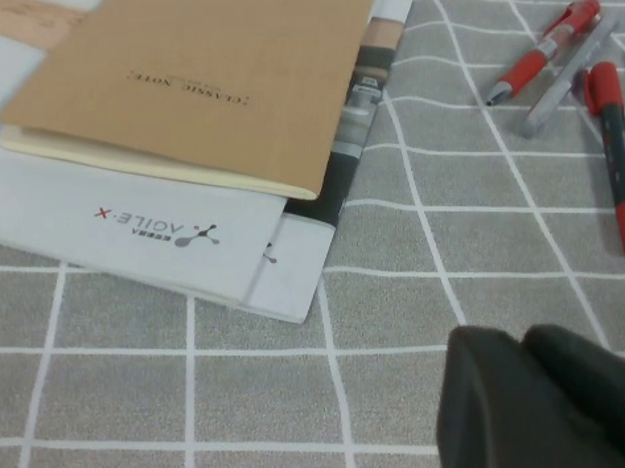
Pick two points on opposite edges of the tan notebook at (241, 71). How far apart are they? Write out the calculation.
True size: about 14.3 cm
Opposite edges: (59, 43), (347, 88)
Apparent size = sqrt((347 - 59)^2 + (88 - 43)^2) = 291 px
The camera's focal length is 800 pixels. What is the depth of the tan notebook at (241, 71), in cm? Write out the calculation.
Depth = focal length * true size / apparent size = 800 * 14.3 / 291 = 39.3 cm
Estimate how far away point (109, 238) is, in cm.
31.0
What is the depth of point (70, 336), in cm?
27.9
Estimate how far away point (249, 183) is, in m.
0.327
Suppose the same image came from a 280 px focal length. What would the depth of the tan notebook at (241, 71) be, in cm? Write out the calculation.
Depth = focal length * true size / apparent size = 280 * 14.3 / 291 = 13.8 cm
